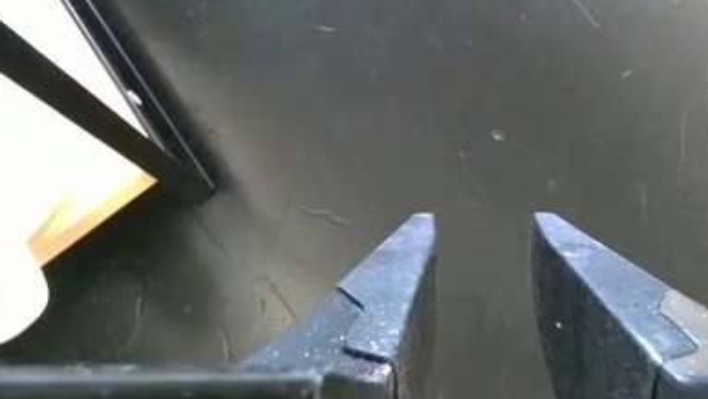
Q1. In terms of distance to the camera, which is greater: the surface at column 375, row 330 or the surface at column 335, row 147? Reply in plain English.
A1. I'd go with the surface at column 335, row 147.

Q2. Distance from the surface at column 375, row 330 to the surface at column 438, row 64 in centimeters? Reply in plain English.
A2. 22.8 cm

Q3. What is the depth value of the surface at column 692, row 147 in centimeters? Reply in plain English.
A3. Roughly 24.0 cm from the viewpoint.

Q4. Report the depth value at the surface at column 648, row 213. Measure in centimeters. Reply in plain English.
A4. Approximately 23.8 cm.

